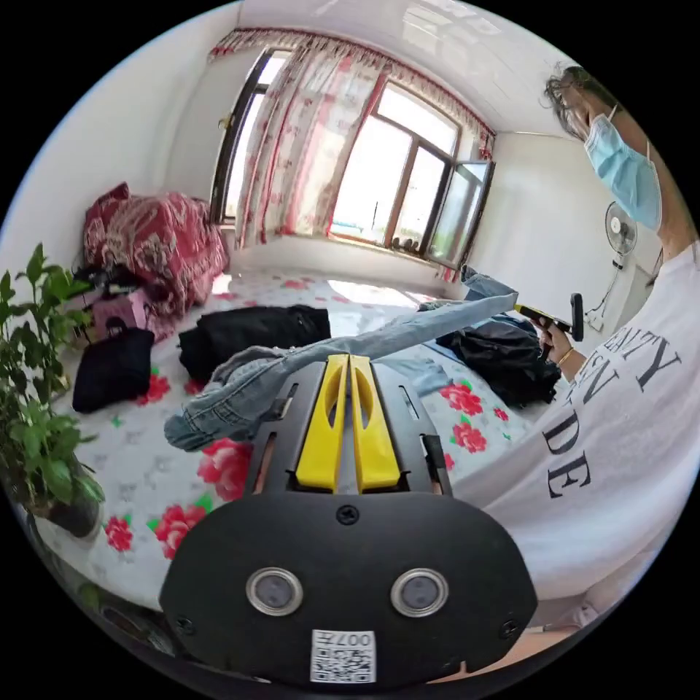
- does the point at (495, 426) sit further than 4 ft away from the lens
- no
- Find the distance between the point at (485, 436) and the camera.
- ~2.2 ft
- How far from the point at (366, 222) is the point at (485, 436)?
- ~7.4 ft
- For this image, determine the depth of the point at (440, 195).
- ~6.7 ft
- Checking: how far is the point at (356, 233) from my camera right now?
- ~6.7 ft
- Please report the distance between the lens and the point at (494, 273).
- ~6.6 ft
- Checking: how far is the point at (366, 222) from my camera right now?
- ~6.6 ft
- What depth does the camera see the point at (371, 232) at?
- ~6.9 ft
